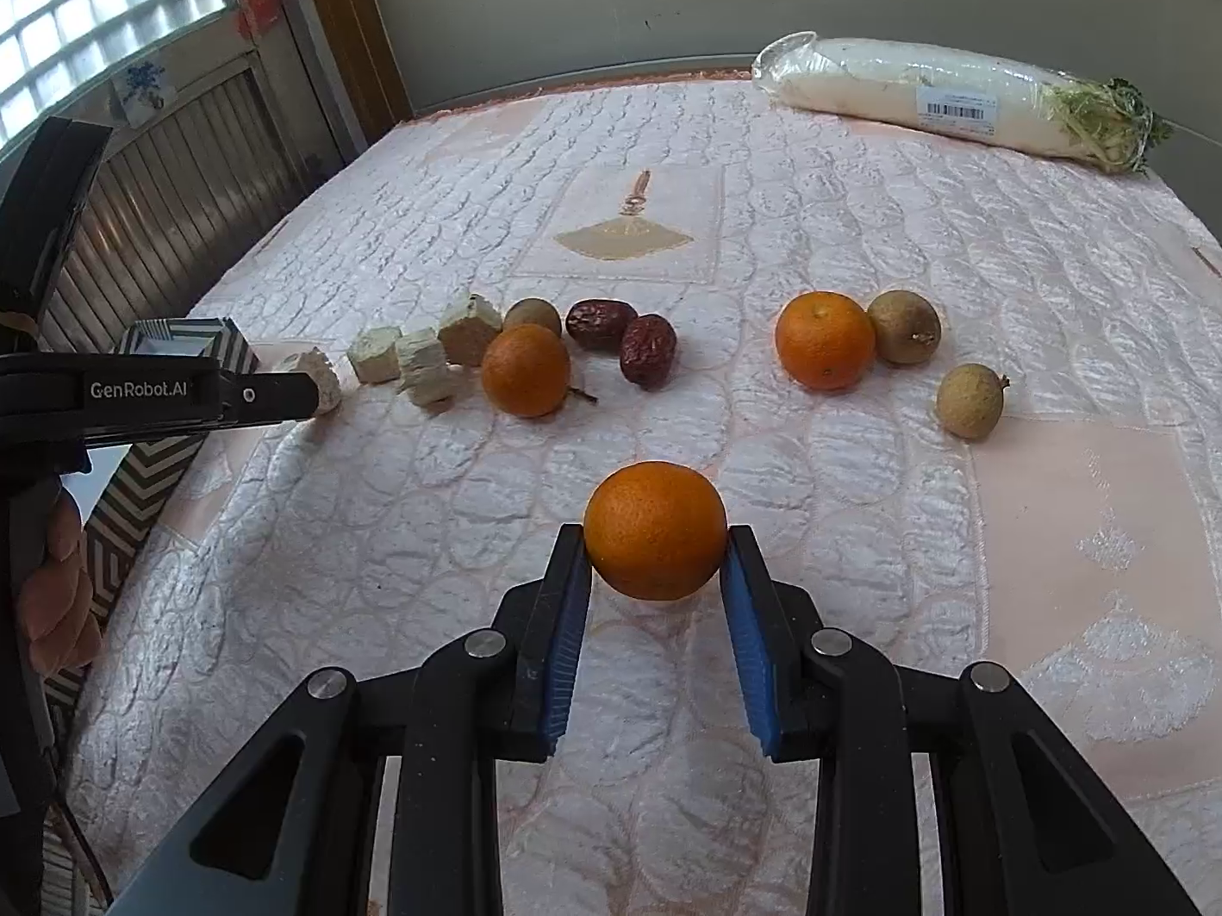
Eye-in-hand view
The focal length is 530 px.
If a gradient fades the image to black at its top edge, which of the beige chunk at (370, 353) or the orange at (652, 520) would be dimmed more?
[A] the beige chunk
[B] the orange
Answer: A
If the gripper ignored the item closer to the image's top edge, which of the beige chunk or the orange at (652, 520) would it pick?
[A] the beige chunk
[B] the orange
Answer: B
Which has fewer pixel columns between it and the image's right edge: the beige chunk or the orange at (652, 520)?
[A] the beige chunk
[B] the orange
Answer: B
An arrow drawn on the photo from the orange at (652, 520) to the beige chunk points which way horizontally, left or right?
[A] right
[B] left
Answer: B
